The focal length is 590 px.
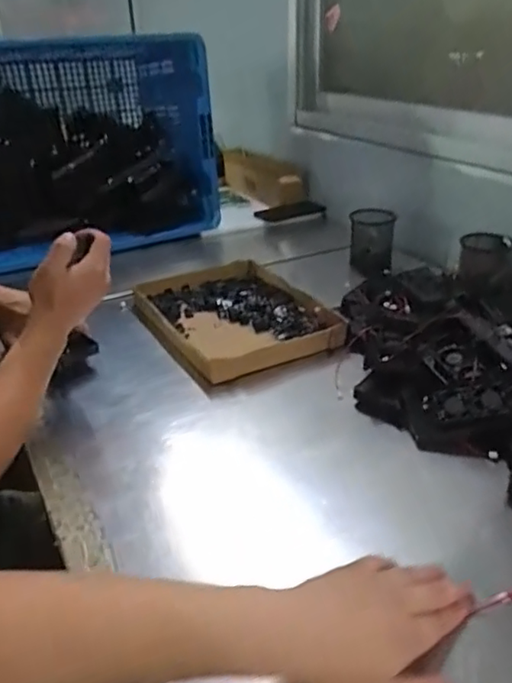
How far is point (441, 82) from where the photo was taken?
167.0 cm

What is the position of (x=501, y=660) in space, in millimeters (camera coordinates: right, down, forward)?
(184, 238, 434)

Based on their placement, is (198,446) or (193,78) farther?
(193,78)

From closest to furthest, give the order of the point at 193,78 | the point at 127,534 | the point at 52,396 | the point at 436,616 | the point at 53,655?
1. the point at 53,655
2. the point at 436,616
3. the point at 127,534
4. the point at 52,396
5. the point at 193,78

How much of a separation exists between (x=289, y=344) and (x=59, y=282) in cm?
32.0

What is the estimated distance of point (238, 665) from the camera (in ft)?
1.256

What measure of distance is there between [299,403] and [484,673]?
368 mm

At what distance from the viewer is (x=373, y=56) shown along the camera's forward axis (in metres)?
1.525

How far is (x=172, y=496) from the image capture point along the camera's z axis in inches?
23.73

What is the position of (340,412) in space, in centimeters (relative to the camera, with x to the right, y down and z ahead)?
(10.5, 8.8, 72.3)

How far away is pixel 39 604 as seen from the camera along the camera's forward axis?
1.253ft

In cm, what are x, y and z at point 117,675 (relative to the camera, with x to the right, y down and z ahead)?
(-8.9, 21.6, 38.2)

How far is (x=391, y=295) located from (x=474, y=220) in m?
0.217

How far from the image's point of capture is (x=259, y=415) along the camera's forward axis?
71.7 cm

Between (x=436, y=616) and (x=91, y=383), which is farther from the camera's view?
(x=91, y=383)

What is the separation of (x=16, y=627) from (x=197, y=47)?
3.513 feet

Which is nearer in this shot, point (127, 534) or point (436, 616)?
point (436, 616)

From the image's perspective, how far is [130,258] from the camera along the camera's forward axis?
1.206m

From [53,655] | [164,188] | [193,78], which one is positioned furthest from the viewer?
[164,188]

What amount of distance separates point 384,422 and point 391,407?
0.021m

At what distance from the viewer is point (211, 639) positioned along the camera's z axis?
0.385 metres

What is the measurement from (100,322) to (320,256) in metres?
0.529

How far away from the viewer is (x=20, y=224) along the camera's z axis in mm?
1282
